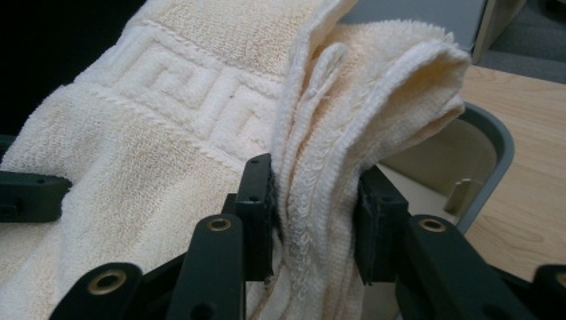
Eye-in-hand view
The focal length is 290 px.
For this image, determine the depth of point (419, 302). 6.5 cm
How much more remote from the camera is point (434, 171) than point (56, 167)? 10.1 cm
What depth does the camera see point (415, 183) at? 24.8 cm
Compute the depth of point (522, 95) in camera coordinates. 29.4 cm
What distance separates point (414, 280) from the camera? 6.8 cm
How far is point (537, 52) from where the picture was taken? 118.4 cm
